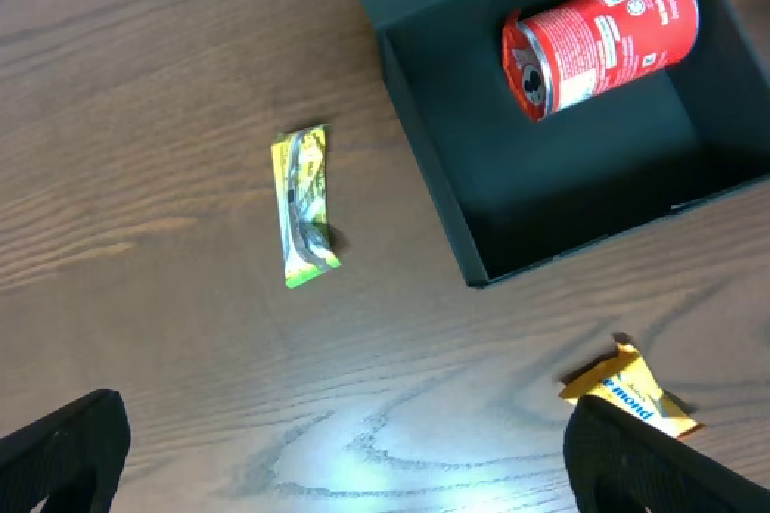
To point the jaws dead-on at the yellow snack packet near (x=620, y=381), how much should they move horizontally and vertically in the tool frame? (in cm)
18.9 centimeters to the right / 15.2 centimeters down
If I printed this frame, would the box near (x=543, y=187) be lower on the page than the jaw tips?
no
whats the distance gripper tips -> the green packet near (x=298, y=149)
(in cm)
~28.9 centimeters
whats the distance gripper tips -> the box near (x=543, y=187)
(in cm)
~31.7 centimeters
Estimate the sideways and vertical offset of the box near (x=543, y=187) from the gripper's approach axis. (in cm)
15.2 centimeters to the right / 4.6 centimeters down
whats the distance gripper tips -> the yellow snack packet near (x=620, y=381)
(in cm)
~30.3 centimeters
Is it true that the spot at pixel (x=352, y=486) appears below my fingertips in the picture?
yes
